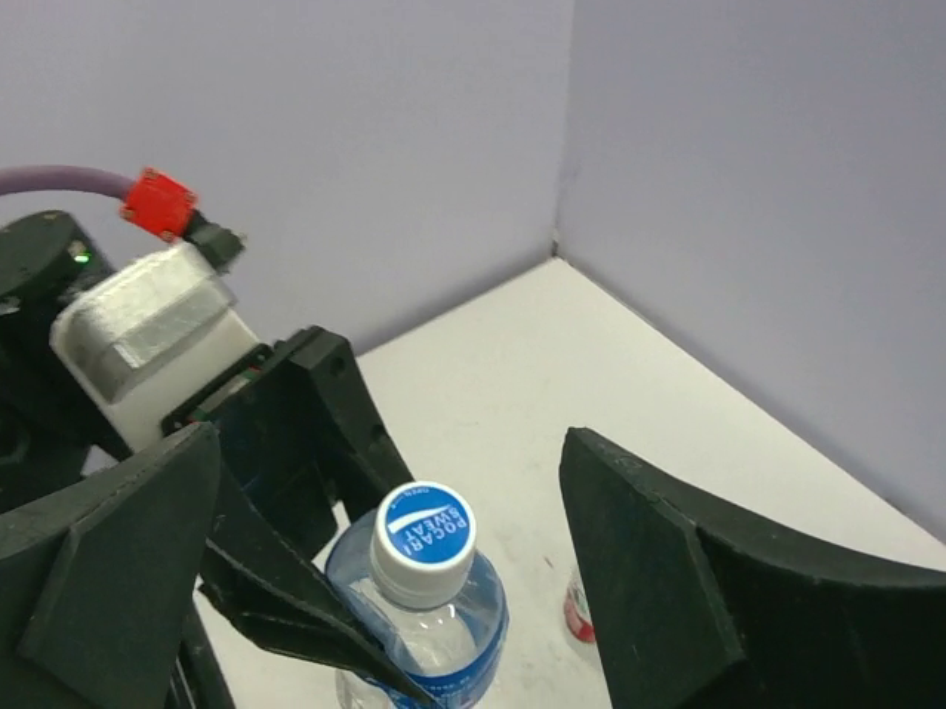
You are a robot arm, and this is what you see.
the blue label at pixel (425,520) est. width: 24 mm
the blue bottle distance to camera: 182 mm
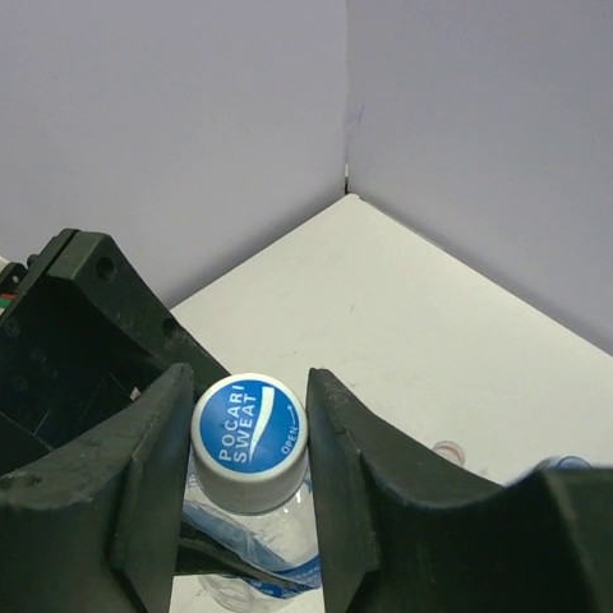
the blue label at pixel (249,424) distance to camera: 139 mm
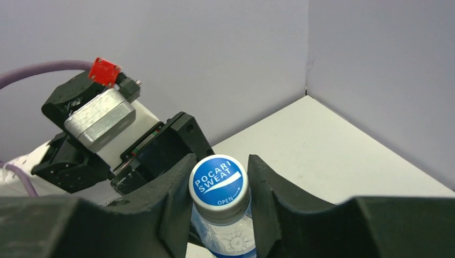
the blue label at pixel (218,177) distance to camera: 112 mm
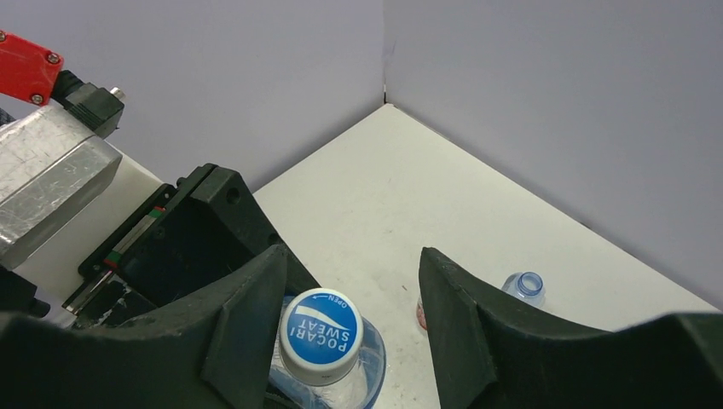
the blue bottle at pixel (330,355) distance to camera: 125 mm
